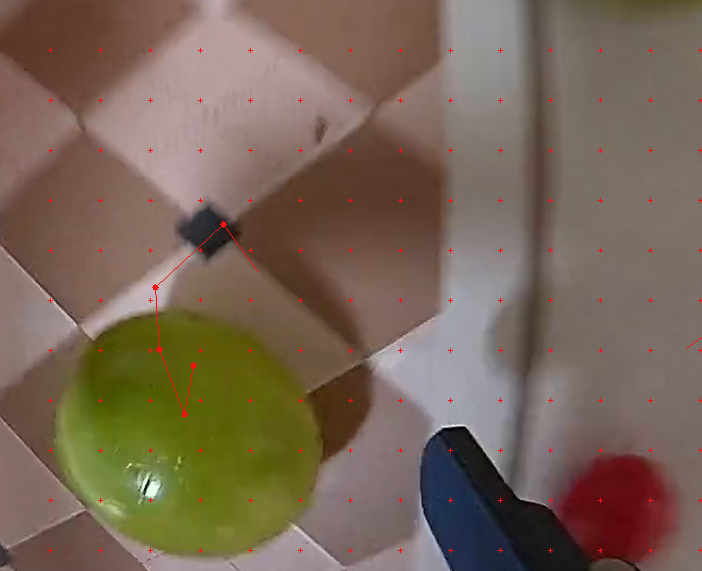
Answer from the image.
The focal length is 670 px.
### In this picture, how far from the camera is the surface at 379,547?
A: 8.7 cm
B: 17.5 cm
B

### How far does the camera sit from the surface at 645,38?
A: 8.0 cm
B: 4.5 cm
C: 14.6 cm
C

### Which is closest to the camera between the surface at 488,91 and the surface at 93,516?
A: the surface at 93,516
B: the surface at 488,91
B

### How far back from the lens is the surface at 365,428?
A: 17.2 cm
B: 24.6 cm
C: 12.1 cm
A

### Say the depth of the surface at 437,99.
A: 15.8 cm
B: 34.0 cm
A

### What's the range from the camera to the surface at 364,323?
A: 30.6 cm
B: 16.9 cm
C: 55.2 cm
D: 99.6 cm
B

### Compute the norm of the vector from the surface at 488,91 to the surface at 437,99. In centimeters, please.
1.3 cm

